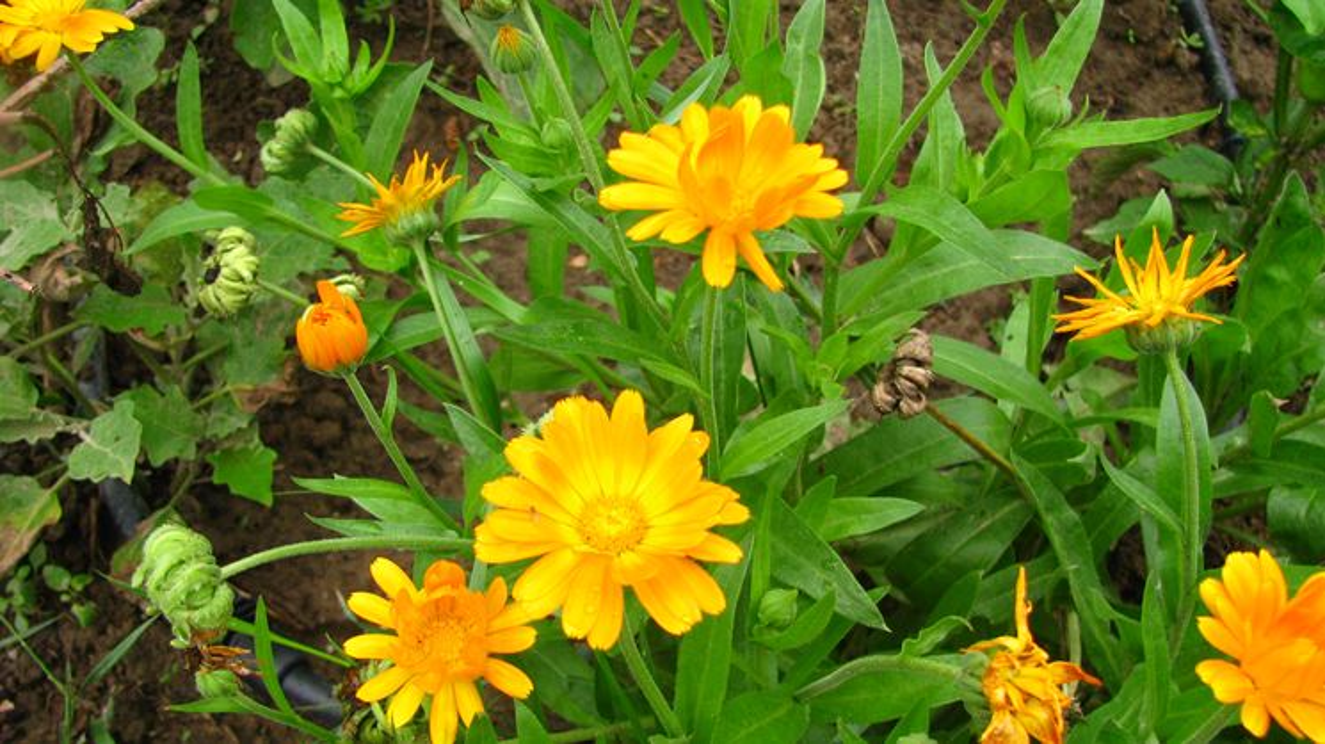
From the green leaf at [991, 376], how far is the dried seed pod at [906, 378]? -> 3.1 inches
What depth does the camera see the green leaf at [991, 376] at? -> 20.6 inches
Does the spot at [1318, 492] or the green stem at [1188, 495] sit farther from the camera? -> the spot at [1318, 492]
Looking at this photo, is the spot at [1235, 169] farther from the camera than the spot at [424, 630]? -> yes
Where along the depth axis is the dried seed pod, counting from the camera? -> 17.9 inches
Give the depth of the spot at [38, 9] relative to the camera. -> 19.0 inches
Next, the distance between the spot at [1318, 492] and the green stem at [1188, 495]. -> 4.1 inches
